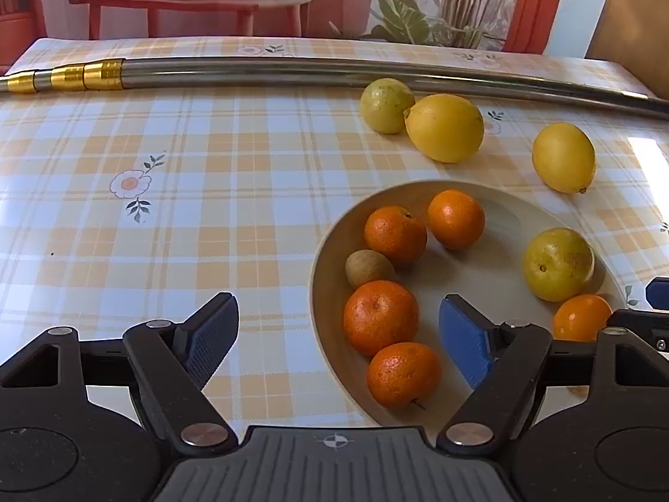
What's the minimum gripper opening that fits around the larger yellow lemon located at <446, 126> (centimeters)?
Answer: approximately 6 centimeters
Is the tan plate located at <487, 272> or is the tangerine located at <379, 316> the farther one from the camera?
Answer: the tan plate
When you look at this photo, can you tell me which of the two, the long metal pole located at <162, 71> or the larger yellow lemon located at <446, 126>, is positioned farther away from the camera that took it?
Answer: the long metal pole
